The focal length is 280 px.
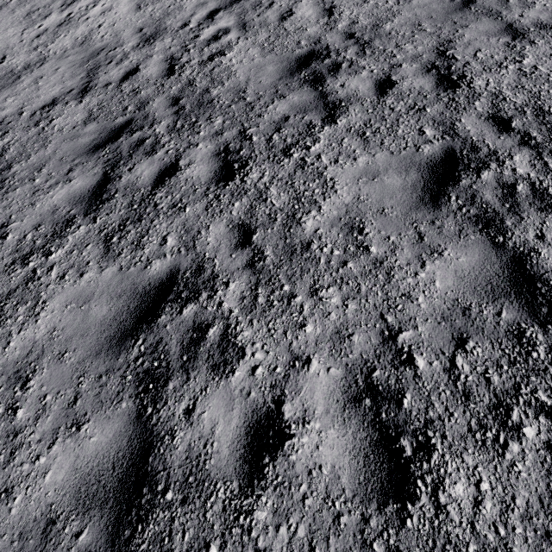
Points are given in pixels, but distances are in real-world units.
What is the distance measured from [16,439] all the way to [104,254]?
7.19 ft

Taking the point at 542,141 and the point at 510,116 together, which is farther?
the point at 510,116

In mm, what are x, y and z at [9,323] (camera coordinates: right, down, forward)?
(-3269, 577, 3391)

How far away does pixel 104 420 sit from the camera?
8.67 ft

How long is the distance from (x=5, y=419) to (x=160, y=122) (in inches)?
204

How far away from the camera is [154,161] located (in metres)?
4.73

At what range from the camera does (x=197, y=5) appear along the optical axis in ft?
25.8

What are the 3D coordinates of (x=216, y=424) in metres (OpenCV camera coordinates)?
(-0.54, 1.34, 2.49)

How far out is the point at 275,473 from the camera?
2244 millimetres

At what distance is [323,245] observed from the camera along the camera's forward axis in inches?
132

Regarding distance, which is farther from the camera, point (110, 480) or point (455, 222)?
point (455, 222)

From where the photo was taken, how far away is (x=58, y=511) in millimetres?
2303

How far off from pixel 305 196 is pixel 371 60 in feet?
12.6

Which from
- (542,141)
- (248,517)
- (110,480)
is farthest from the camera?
(542,141)

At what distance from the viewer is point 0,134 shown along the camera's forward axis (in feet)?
19.7

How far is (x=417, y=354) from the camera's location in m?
2.57

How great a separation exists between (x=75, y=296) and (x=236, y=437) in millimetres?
2684

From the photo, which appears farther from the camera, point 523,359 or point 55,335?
point 55,335

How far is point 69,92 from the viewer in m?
6.55

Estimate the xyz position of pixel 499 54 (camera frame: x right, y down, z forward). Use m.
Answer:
(4.03, -3.98, 4.97)

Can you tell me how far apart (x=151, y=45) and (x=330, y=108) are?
5.64 metres

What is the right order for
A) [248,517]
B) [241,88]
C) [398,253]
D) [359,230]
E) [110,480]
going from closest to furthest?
[248,517], [110,480], [398,253], [359,230], [241,88]

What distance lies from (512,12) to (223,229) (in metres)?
7.65
